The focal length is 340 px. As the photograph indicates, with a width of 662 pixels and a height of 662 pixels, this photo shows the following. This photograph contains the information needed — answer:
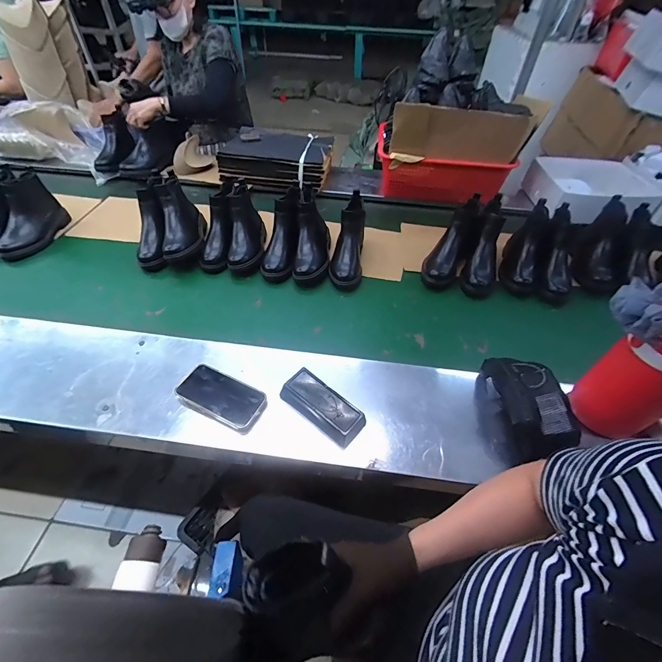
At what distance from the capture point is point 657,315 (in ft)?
1.445

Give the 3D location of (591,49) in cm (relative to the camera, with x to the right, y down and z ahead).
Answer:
(101.3, -109.5, 130.9)

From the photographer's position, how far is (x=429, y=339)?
2.599ft

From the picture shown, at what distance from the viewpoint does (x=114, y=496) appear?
1.212m

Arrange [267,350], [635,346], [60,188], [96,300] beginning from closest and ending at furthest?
[635,346], [267,350], [96,300], [60,188]

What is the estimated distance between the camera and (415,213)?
1120mm

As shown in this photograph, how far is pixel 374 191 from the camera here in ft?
4.108

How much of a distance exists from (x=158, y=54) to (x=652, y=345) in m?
1.874

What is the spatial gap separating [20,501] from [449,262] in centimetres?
165.5

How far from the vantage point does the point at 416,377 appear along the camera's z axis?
679 millimetres

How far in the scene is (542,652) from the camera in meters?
0.216

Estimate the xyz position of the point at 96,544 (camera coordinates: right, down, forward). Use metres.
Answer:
(-0.773, 0.704, 1.109)

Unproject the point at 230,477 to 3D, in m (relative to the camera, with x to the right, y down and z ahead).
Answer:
(-0.291, 0.424, 0.970)

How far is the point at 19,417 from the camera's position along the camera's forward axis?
615mm

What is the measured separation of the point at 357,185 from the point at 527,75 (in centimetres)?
60.6

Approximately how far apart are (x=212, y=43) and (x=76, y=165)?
69.1 centimetres

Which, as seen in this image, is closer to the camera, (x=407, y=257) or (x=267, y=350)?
(x=267, y=350)

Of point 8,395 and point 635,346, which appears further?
point 8,395

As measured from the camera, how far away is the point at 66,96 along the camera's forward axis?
1.419 m

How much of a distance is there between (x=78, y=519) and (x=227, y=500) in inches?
24.89

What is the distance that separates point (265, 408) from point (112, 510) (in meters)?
0.977

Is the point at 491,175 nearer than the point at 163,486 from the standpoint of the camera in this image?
Yes

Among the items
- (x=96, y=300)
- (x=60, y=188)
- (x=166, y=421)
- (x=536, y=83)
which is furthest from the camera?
(x=536, y=83)
